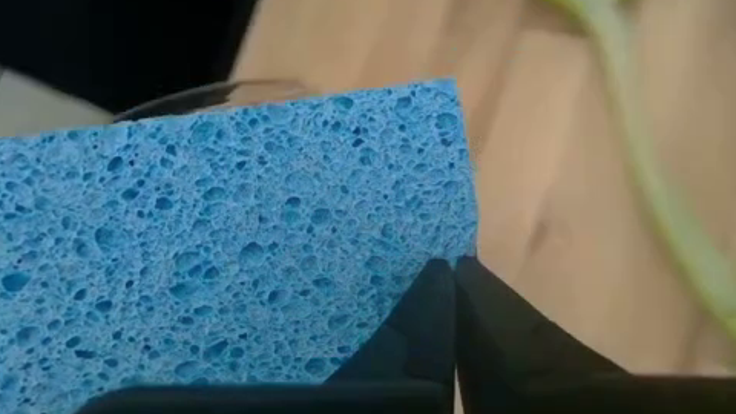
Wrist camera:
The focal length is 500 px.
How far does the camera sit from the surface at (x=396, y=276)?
about 11.2 cm

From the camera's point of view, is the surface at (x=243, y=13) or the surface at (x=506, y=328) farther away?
the surface at (x=243, y=13)

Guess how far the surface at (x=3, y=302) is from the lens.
about 11.1 cm

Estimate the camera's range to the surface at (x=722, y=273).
about 23.2 cm

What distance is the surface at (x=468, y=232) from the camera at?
about 11.2 cm

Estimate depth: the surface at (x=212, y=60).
about 39.3 cm

